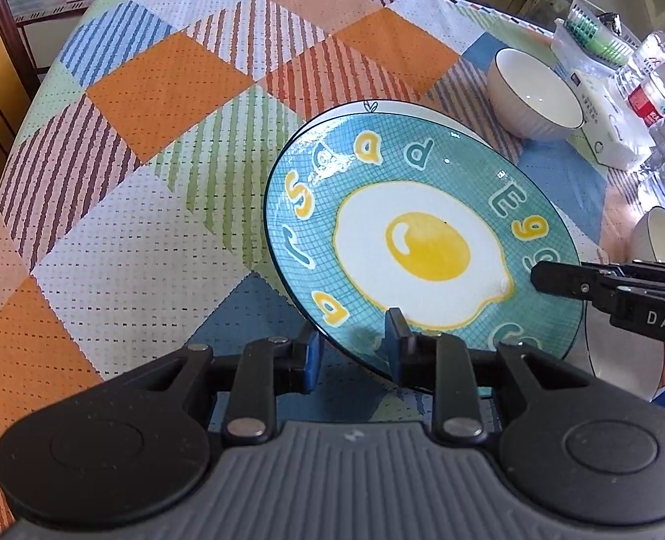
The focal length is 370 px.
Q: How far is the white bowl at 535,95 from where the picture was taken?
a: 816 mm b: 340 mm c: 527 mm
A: b
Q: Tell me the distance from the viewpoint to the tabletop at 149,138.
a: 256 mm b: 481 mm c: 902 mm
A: a
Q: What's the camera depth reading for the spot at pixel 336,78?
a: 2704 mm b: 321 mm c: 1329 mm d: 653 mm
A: b
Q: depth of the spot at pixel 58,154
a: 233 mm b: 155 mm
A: a
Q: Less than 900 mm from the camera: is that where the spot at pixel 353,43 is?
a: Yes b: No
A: a
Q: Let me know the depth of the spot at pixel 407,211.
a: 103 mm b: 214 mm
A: b
